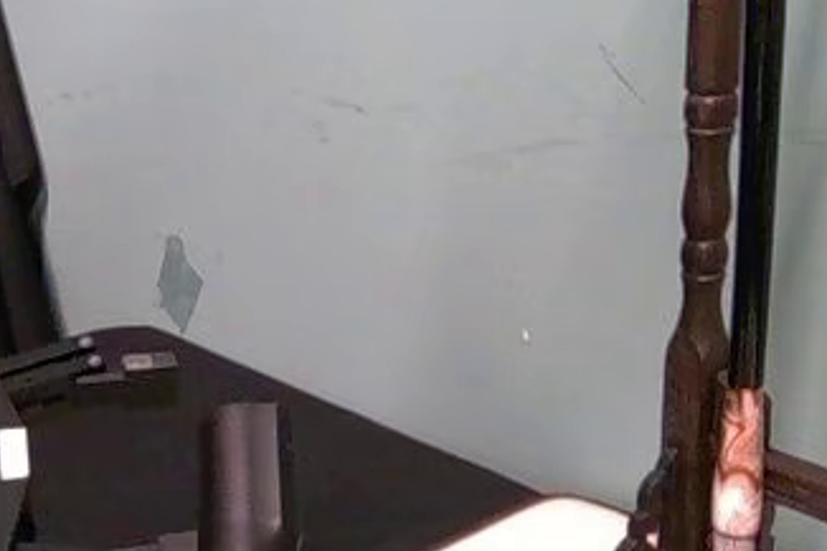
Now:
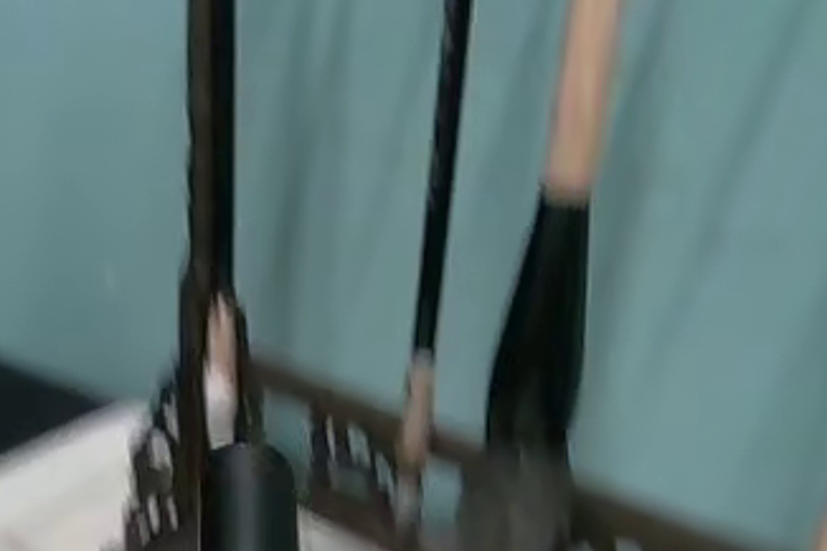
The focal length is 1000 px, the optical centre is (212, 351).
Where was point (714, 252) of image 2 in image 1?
out of view
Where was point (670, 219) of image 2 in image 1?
out of view
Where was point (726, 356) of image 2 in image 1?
out of view
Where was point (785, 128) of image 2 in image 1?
out of view
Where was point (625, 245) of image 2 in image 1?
out of view
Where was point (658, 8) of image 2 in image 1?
out of view
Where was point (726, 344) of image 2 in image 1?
out of view
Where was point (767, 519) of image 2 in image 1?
out of view
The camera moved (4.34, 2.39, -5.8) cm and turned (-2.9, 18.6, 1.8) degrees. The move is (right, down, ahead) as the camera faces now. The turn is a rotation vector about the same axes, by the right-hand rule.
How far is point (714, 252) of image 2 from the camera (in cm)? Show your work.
Match in image 1: out of view, so can't triangulate
Estimated depth ≈ 37.2 cm
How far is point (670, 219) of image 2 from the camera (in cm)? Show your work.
Match in image 1: out of view, so can't triangulate
Estimated depth ≈ 37.9 cm
